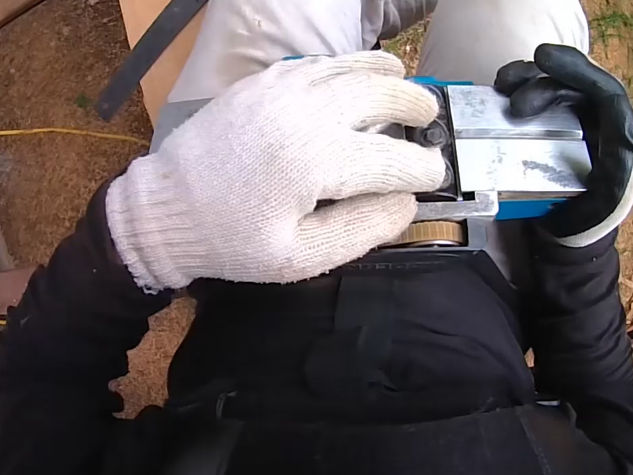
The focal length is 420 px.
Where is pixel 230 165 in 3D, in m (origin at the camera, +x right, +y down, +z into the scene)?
(-0.037, -0.030, 0.171)

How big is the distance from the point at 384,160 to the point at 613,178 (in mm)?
134

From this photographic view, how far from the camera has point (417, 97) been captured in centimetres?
20.4

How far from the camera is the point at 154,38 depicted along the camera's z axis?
0.435 meters

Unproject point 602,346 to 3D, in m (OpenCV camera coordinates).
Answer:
(0.236, 0.097, 0.274)

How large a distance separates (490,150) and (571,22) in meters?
0.174

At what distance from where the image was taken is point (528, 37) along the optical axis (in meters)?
0.258

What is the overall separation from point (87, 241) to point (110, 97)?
36.1 centimetres

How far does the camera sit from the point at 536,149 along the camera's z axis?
0.716ft

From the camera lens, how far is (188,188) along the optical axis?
0.176 meters

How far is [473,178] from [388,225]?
0.063m

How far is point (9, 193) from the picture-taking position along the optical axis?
1.608 meters

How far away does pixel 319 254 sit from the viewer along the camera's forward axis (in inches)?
7.43

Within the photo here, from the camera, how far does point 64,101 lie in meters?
1.433

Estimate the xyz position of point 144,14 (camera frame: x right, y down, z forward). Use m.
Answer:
(-0.216, -0.273, 0.427)

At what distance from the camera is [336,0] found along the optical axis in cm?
29.6
